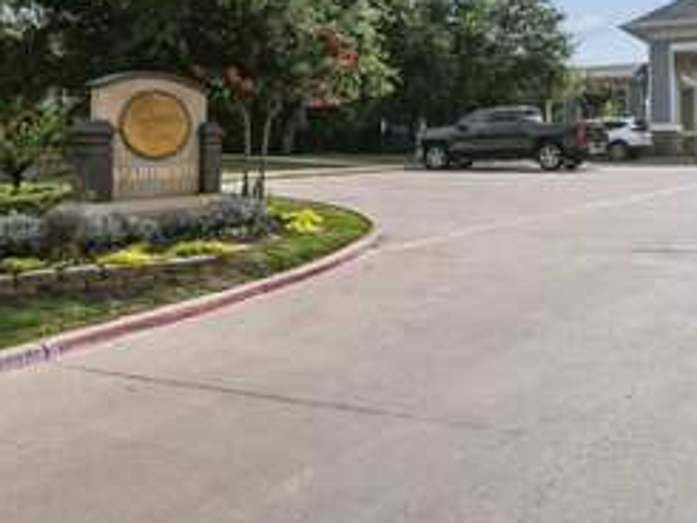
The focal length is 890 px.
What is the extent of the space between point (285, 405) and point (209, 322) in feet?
8.04

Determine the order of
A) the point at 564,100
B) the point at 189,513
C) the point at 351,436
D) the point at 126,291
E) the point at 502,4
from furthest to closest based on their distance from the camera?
1. the point at 564,100
2. the point at 502,4
3. the point at 126,291
4. the point at 351,436
5. the point at 189,513

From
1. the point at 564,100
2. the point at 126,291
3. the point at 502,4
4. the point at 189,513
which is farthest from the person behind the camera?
the point at 564,100

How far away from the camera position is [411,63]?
34498 millimetres

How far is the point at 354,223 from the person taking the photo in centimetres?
1216

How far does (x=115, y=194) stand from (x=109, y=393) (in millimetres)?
4818

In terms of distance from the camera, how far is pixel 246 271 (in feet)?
29.8

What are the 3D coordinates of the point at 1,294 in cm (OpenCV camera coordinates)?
(-300, 24, 842)

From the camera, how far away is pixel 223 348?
6686 millimetres

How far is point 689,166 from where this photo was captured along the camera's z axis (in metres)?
26.6

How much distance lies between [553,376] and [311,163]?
24985 millimetres

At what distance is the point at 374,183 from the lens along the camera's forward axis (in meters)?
20.0

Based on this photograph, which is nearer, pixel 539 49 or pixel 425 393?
pixel 425 393

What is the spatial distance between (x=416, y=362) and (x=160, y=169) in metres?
5.87

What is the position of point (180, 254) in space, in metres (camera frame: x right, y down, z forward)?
(-1.62, -0.11, 9.18)

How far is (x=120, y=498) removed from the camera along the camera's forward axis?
13.7 ft

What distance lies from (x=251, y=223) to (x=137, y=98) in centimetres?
195

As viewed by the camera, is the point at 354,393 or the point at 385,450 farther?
the point at 354,393

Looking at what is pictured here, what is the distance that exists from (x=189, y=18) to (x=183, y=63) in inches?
28.0

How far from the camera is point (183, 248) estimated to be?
9482 millimetres

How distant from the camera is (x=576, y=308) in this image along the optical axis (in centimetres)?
695

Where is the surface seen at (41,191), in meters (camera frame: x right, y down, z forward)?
(-5.29, -1.30, 16.41)

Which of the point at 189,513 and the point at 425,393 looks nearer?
the point at 189,513
